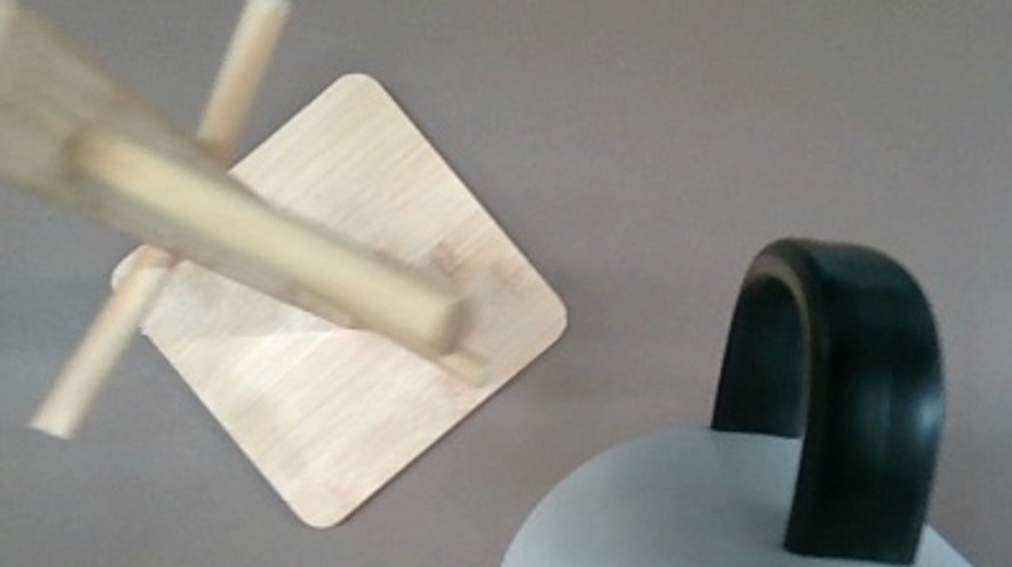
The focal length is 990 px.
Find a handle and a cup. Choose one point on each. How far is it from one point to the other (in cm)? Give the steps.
Handle: pixel (829, 363), depth ~ 11.4 cm
Cup: pixel (706, 555), depth ~ 12.4 cm
Offset across the image ~ 2.7 cm
Depth offset = 12.4 - 11.4 = 1.0 cm
Straight-line distance = sqrt(offset across the image**2 + depth offset**2) = sqrt(2.7**2 + 1.0**2) = 2.9 cm
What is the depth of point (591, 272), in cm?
47.7
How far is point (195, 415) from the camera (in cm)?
47.6
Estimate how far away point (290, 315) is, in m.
0.467
